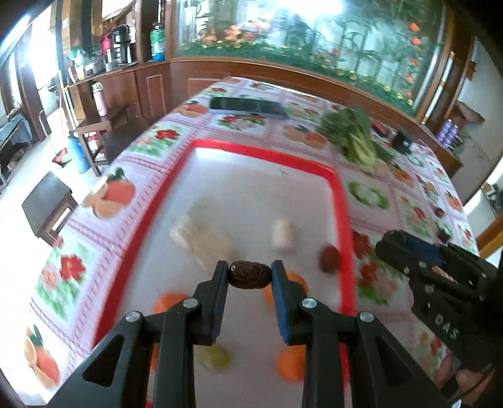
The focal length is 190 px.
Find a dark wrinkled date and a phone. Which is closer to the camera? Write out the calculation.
Dark wrinkled date: pixel (245, 275), depth ≈ 11.1 cm
Phone: pixel (271, 109), depth ≈ 36.9 cm
Depths: 11.1 < 36.9
Answer: dark wrinkled date
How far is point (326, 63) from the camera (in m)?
0.84
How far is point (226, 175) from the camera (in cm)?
24.4
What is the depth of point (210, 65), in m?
0.91
